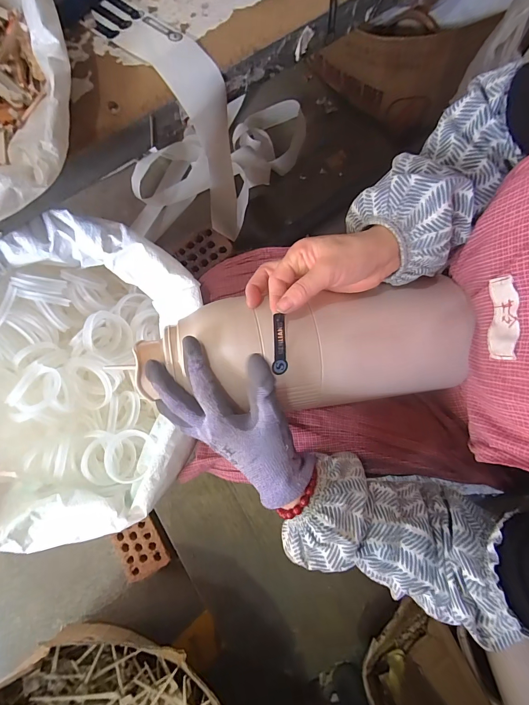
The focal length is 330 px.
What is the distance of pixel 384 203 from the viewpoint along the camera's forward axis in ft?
0.92

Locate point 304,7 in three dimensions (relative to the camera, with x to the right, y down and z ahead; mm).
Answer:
(47, -404, 383)

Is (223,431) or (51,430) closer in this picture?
(223,431)

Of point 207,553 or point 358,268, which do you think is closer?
point 358,268

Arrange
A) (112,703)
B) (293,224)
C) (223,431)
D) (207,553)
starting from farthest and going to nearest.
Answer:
(293,224) > (207,553) > (112,703) > (223,431)

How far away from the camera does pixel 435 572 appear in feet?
0.93

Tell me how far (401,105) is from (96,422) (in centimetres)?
124.6

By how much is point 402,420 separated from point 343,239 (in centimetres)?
23.9

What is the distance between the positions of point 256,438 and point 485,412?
198 mm

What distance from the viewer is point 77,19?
0.37 metres

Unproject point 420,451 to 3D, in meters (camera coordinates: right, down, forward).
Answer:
(0.186, 0.118, 0.392)

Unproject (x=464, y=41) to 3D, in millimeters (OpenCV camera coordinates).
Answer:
(544, -847, 891)

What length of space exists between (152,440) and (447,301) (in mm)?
364

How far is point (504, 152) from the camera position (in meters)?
0.30

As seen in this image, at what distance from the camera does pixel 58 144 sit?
29.6cm

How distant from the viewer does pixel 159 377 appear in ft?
0.95

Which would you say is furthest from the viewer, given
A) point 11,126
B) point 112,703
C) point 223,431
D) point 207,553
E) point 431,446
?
point 207,553

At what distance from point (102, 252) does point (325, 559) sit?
40.9 cm

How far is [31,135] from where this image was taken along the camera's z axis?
291mm

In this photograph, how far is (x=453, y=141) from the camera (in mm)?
296

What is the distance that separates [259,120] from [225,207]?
2.348 feet

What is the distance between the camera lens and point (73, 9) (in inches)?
14.21

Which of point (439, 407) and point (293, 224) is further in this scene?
point (293, 224)
